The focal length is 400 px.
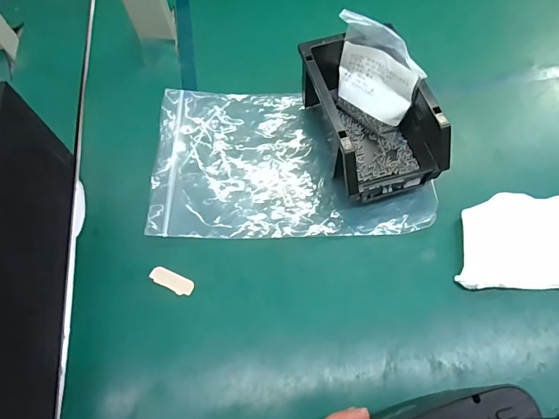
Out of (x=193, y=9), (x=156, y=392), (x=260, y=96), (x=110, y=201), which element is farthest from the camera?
(x=193, y=9)

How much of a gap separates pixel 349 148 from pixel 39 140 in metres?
0.28

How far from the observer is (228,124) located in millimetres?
443

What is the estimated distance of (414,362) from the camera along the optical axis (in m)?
0.34

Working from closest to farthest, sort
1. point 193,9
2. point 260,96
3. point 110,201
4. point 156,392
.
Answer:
1. point 156,392
2. point 110,201
3. point 260,96
4. point 193,9

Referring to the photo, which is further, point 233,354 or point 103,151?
point 103,151

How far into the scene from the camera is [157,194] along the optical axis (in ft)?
1.30

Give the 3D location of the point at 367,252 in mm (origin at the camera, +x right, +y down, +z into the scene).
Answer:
(82, 40, 375)

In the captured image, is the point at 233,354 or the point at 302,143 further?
the point at 302,143

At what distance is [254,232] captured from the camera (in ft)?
1.28

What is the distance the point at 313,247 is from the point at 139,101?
258mm

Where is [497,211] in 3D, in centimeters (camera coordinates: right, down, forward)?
(20.2, 0.2, 37.1)

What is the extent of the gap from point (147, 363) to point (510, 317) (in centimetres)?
31.5

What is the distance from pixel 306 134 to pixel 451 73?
0.621 feet

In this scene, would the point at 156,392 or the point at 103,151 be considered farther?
the point at 103,151

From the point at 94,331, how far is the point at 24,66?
13.77 inches

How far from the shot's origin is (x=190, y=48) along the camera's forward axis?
1.665 ft

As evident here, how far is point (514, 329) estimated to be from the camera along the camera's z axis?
344mm

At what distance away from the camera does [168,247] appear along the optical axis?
1.248ft

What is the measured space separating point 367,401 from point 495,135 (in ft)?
1.00

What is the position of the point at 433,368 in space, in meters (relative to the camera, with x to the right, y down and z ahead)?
(0.128, 0.131, 0.333)

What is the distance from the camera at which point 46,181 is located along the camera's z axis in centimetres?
37.5

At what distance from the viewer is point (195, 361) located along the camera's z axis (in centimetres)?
34.4
